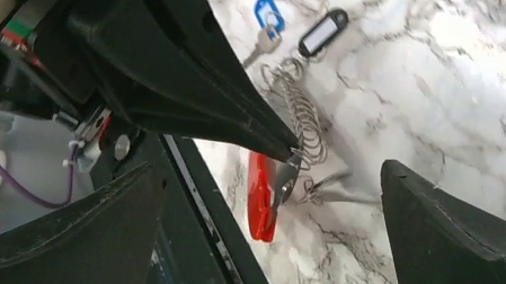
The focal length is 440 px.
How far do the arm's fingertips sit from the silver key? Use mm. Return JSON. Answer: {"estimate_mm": 257}
